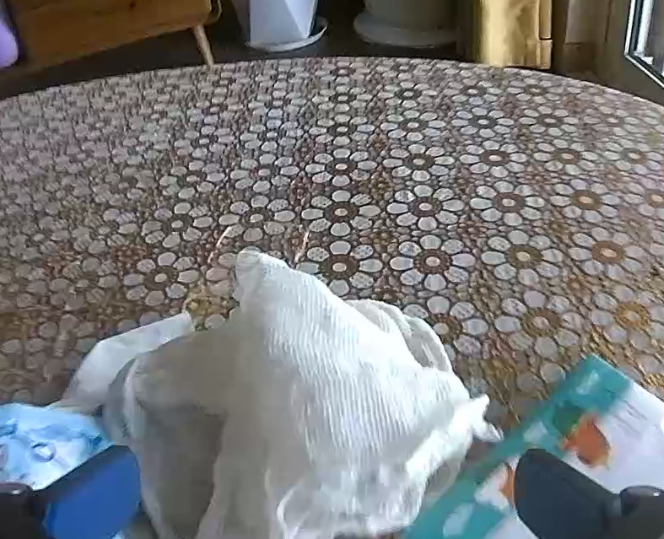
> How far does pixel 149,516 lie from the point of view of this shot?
20.8cm.
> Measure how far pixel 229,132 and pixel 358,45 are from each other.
128.2cm.
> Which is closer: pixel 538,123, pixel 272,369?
Pixel 272,369.
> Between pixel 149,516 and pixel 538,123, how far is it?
34.8cm.
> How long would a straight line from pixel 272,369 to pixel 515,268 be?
16.0cm.
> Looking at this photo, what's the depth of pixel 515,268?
31.3cm.
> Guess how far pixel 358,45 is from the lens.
160.8cm.
